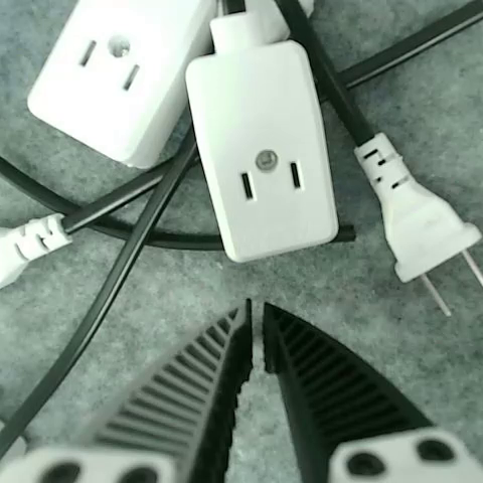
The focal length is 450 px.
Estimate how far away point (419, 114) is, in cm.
12.7
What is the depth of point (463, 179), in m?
0.129
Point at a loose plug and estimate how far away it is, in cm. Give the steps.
Position in the image: (420, 220)
Endpoints: (392, 252), (444, 200)
Span in the image = sqrt((444 - 392)^2 + (252 - 200)^2) = 74 px
Actual span: about 1.9 cm
Distance from the camera = focal length * actual span / span in the image = 450 * 1.9 / 74 = 11.6 cm
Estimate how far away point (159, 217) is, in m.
0.133
